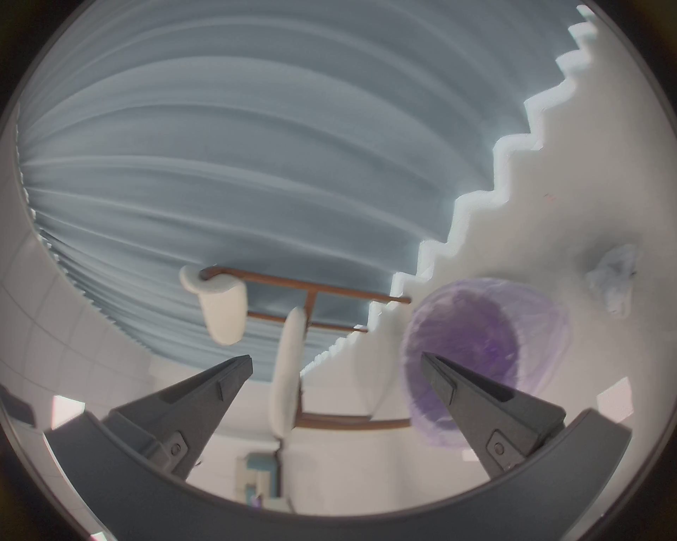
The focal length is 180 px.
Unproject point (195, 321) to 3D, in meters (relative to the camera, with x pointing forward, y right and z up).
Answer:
(0.967, -0.918, -0.325)

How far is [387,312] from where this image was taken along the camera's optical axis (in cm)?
72.7

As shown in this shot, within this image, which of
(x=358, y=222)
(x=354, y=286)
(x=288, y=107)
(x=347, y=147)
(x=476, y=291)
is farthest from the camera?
(x=354, y=286)

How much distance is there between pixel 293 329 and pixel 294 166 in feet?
1.324

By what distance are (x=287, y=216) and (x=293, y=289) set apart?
304mm

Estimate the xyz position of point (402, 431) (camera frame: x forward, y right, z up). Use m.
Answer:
(0.448, 0.208, -0.520)

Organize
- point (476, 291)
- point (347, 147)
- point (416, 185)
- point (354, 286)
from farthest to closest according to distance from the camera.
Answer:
point (354, 286), point (416, 185), point (347, 147), point (476, 291)

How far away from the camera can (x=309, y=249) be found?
0.560m

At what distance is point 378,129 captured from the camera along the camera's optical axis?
1.107 ft

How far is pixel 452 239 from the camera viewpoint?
51.2 cm

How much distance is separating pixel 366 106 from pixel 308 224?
0.343 meters

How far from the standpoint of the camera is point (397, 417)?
1.581 ft

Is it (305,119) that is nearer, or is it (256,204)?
(305,119)

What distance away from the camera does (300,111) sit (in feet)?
1.000

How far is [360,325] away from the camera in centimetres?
92.6

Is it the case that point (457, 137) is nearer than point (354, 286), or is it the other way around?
point (457, 137)

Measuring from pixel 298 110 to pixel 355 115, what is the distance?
123mm

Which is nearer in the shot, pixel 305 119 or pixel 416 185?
pixel 305 119

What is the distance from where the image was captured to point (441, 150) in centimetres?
35.4

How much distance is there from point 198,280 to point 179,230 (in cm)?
31.8

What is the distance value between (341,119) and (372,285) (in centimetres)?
56.1

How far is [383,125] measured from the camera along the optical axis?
32.4 cm

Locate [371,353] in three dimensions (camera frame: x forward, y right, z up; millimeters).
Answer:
(748, 148, -361)
